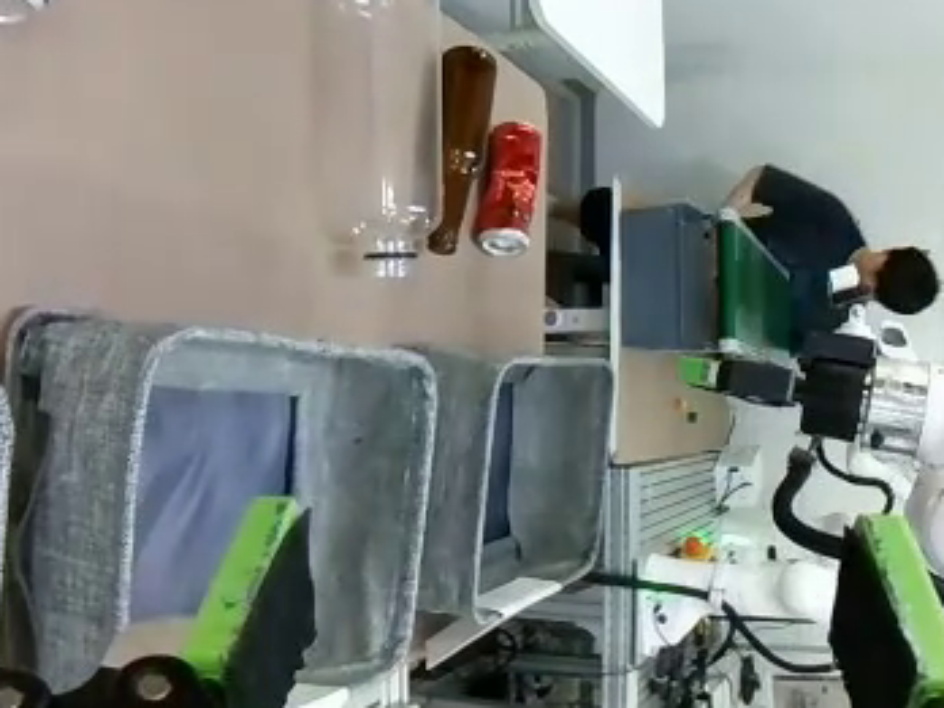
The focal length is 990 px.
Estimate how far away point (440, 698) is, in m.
2.14
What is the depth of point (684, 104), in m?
3.58
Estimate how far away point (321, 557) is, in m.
0.67
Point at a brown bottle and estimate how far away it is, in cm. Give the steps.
Pixel: (467, 69)
Endpoints: (456, 244), (471, 46)
Size in the image = √((471 − 456)² + (244 − 46)²) = 199 px
True size ≈ 18.9 cm
Distance = focal length × true size ÷ size in the image = 990 × 18.9 ÷ 199 = 94.0 cm
